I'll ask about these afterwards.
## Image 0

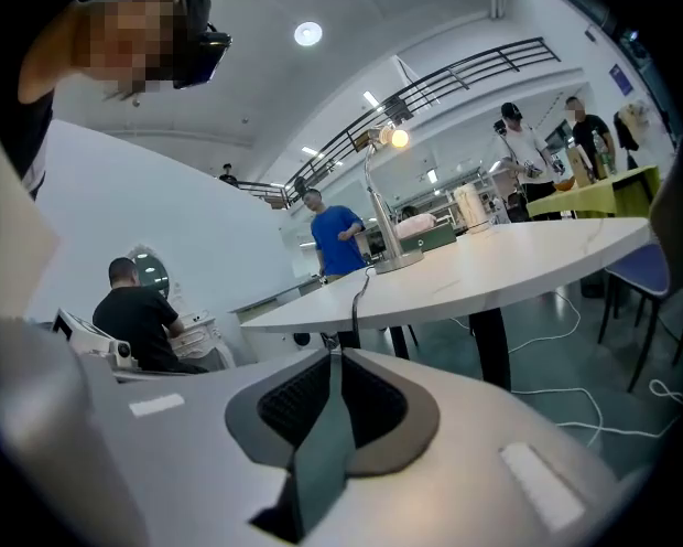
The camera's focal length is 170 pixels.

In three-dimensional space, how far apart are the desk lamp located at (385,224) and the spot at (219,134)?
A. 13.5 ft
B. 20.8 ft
B. 20.8 ft

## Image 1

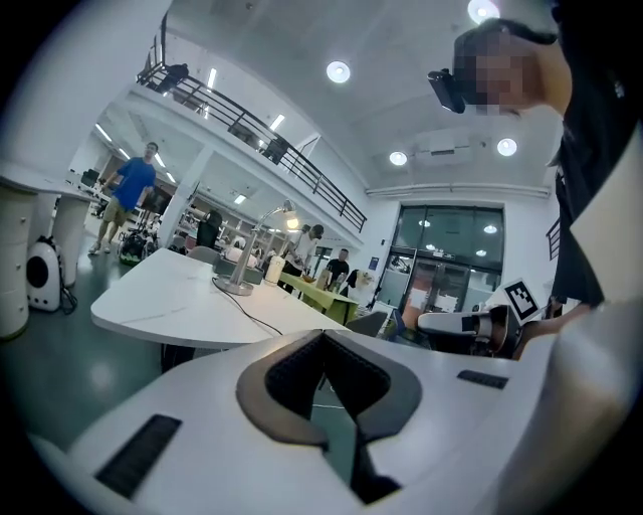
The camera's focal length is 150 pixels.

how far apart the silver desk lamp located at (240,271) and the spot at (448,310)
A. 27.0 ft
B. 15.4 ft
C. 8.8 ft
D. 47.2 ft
B. 15.4 ft

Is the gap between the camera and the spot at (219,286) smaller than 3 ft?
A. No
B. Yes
B. Yes

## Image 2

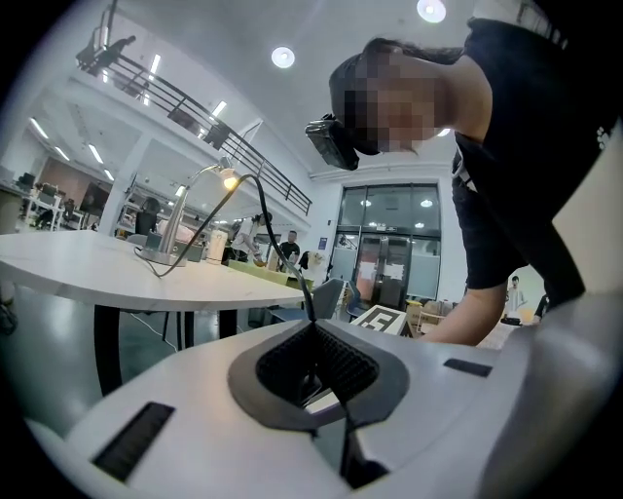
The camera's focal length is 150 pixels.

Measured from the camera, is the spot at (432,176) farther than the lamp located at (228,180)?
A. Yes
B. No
A. Yes

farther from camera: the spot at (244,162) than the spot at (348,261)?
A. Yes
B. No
B. No

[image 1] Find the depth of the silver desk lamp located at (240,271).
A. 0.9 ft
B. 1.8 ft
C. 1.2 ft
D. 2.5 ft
B. 1.8 ft

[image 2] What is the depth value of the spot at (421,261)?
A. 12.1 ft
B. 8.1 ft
A. 12.1 ft

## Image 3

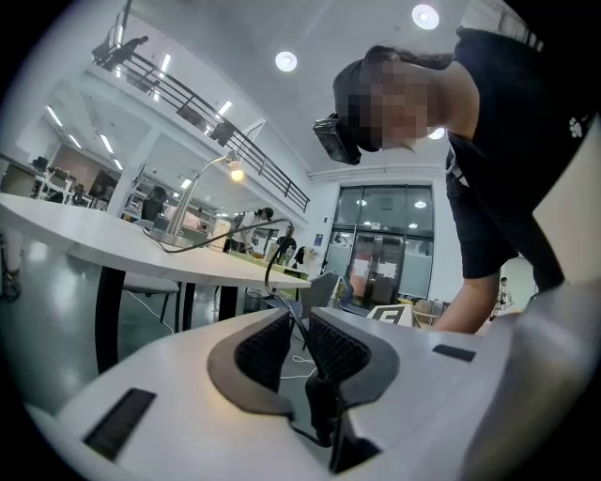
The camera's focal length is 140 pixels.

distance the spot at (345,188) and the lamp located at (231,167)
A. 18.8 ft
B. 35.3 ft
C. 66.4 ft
A. 18.8 ft

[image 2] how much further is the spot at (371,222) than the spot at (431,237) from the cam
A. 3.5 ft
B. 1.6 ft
A. 3.5 ft

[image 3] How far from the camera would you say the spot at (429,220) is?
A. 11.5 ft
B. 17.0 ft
A. 11.5 ft

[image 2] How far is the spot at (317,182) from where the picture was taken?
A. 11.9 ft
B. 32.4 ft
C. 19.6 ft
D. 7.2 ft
C. 19.6 ft

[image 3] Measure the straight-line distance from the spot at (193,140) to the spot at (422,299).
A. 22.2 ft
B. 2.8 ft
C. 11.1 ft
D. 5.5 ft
A. 22.2 ft

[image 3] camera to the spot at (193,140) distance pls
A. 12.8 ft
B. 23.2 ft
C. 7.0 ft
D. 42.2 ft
C. 7.0 ft

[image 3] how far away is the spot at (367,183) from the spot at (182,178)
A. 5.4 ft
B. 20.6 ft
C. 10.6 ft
B. 20.6 ft

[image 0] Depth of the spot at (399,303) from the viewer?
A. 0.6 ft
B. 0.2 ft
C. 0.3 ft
A. 0.6 ft

